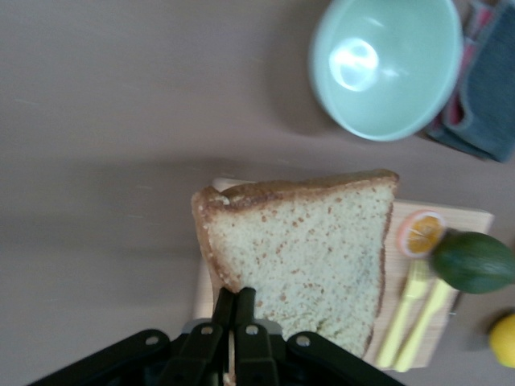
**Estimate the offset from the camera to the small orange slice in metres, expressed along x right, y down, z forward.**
(0.179, 0.043, 0.343)

